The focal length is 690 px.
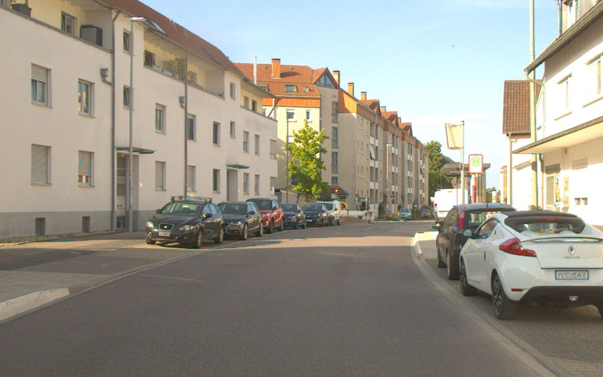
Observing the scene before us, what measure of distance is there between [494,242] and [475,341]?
2453mm

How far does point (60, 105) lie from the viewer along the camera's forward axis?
88.0 feet

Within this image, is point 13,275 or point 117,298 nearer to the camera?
point 117,298

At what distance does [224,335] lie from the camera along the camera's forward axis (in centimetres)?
783

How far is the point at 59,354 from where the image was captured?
22.9 feet

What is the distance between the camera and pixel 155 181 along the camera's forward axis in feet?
114

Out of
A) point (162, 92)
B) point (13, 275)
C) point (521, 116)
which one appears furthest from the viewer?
point (521, 116)

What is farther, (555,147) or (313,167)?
(313,167)

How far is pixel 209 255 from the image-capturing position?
62.7 feet

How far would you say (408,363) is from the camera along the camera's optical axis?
255 inches

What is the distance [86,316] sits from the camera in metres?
9.21

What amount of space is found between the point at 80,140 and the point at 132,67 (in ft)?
12.4

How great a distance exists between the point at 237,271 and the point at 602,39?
13393mm

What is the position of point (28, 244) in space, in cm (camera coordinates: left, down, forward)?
(824, 162, 2116)

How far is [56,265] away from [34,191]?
10464 millimetres

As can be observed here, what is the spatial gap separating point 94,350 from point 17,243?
15.8 metres

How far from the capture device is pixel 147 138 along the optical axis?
33.6 meters

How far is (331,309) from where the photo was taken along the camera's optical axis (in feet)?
32.2

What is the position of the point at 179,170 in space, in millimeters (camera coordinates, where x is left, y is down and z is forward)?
(6485, -904, 37277)

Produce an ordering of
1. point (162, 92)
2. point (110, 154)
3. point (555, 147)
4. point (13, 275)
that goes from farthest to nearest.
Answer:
1. point (162, 92)
2. point (110, 154)
3. point (555, 147)
4. point (13, 275)

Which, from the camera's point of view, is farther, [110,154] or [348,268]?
[110,154]

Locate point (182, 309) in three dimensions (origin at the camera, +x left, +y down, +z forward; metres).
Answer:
(1.66, 1.61, 9.68)

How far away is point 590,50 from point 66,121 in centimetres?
1910
